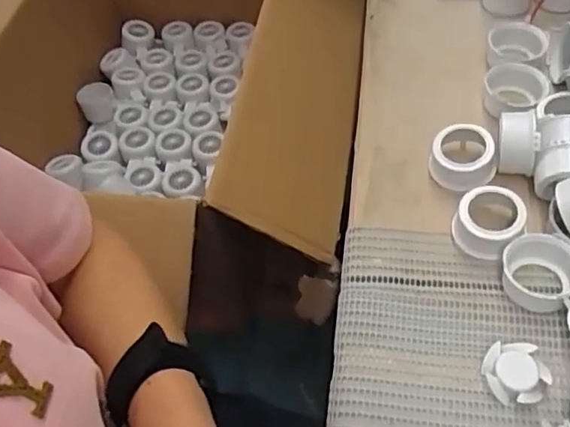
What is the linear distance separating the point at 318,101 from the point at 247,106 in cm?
14.2

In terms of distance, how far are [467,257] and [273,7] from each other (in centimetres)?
70.5

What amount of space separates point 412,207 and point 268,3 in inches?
25.54

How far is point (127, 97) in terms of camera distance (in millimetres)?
987

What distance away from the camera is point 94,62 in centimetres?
107.8

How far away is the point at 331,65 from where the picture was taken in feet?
3.519

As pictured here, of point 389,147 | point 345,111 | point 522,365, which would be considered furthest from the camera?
point 345,111

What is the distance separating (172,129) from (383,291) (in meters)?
0.597

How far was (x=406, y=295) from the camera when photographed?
41.3 cm

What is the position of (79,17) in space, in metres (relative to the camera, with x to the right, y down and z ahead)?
(-0.358, -0.344, 1.049)

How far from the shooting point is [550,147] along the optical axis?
42.3cm

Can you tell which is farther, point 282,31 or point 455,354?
point 282,31

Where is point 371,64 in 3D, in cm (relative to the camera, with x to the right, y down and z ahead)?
(8.7, -15.0, 58.4)

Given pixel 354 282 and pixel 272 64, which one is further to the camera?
pixel 272 64

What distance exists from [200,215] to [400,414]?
0.328m

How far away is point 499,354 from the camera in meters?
0.373

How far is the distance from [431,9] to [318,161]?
59.6 centimetres

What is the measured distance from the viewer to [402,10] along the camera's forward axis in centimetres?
62.9

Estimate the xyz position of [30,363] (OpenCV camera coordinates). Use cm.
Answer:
(-9.8, 5.8, 23.2)

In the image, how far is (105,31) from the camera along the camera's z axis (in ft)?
3.467

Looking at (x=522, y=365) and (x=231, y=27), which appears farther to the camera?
(x=231, y=27)

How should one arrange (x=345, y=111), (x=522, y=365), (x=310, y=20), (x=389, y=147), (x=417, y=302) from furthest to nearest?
(x=345, y=111)
(x=310, y=20)
(x=389, y=147)
(x=417, y=302)
(x=522, y=365)

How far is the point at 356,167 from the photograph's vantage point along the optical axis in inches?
19.50
